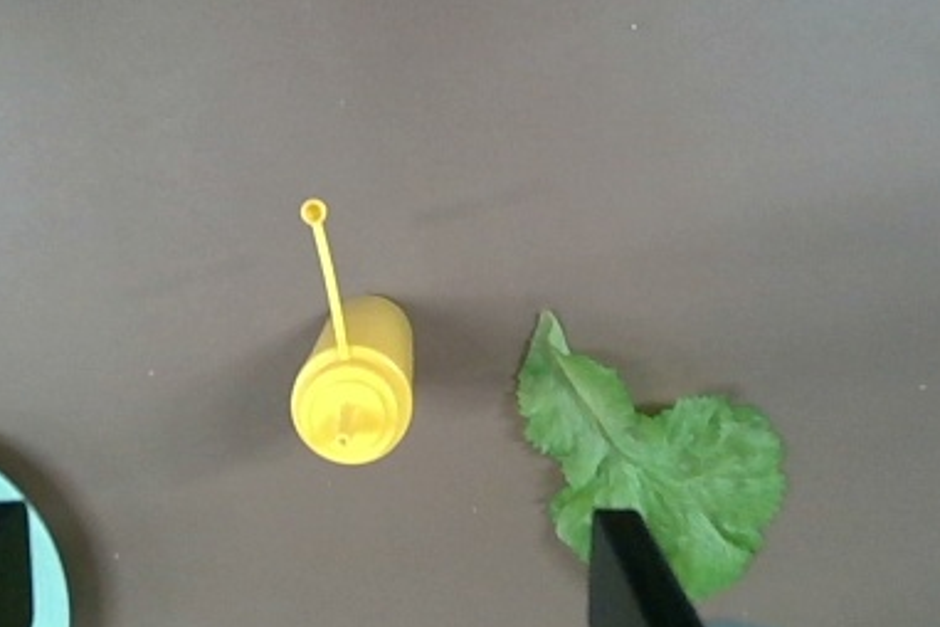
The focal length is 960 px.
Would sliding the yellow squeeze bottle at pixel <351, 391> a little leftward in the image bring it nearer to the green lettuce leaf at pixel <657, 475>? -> No
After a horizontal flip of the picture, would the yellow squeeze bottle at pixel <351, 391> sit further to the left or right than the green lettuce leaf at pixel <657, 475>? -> Right
